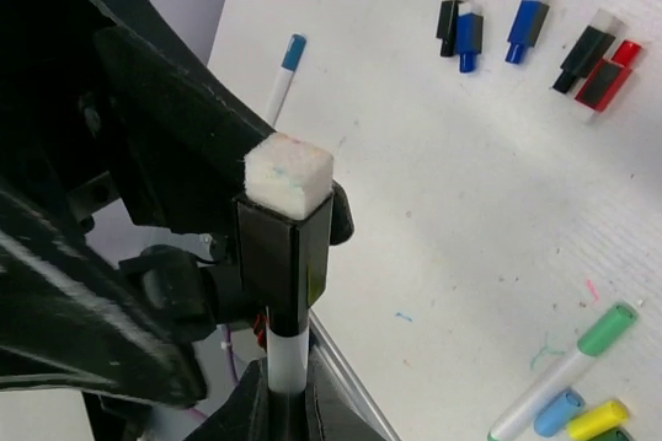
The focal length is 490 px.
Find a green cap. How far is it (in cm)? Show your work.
Location: (620, 316)
Opposite edges: (584, 353), (630, 307)
Size in the image = √((630 − 584)² + (353 − 307)²) = 65 px
True size ≈ 3.4 cm
Distance = focal length × true size / size in the image = 490 × 3.4 / 65 = 25.6 cm
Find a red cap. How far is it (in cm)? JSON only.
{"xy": [629, 50], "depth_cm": 23.4}
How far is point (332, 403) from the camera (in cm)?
10.0
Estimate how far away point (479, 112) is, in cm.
30.9
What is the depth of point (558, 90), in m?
0.263
